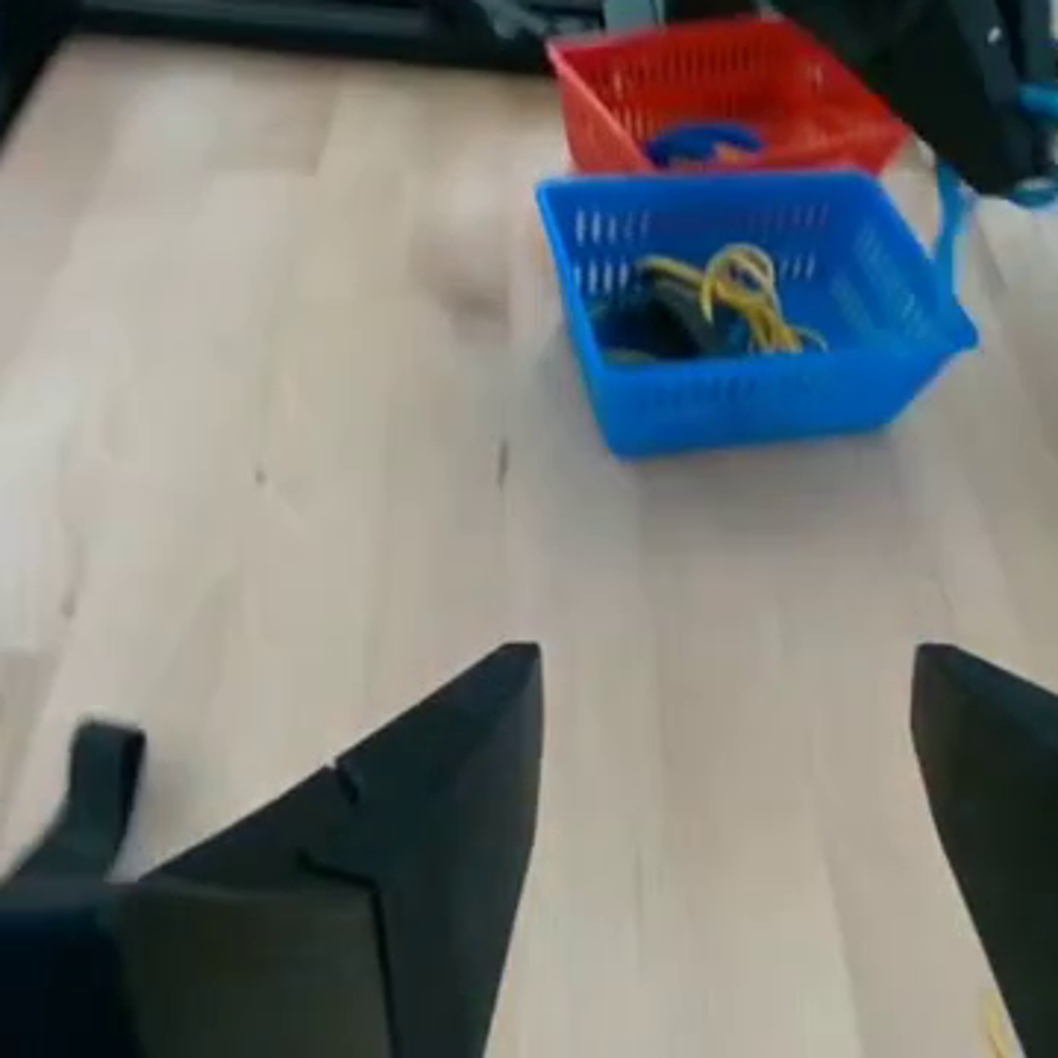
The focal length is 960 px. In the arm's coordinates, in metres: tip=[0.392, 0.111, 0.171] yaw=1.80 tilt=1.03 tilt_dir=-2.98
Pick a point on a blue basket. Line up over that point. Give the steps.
Blue basket: pixel (868, 292)
Spot straight below the gripper: (608, 1027)
Gap right in the picture: about 0.102 m
Gap up in the picture: about 0.289 m
Picture right, in the arm's axes = (cos(yaw), sin(yaw)) = (cos(1.80), sin(1.80)) = (-0.227, 0.974)
Picture up, in the arm's axes = (-sin(yaw), cos(yaw)) = (-0.974, -0.227)
Move = gap right * picture right + gap up * picture up = 0.102 * (-0.227, 0.974) + 0.289 * (-0.974, -0.227) = (-0.305, 0.034) m
Target = tip + move = (0.392, 0.111) + (-0.305, 0.034) = (0.087, 0.145) m
Distance to move = sqrt((-0.305)^2 + 0.034^2) = 0.307 m
Already lined up (within 0.02 m)? 0.307 >= 0.02, so no
